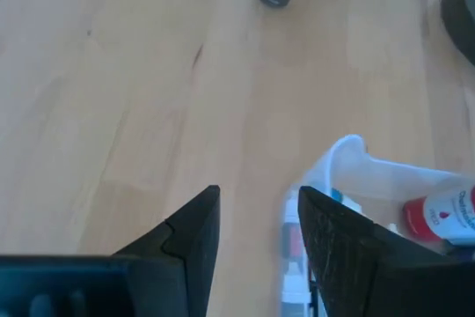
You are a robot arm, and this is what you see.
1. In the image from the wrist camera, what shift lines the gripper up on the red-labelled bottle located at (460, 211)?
right by 145 millimeters, down by 45 millimeters
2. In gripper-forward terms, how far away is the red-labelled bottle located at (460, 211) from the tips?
71 millimeters
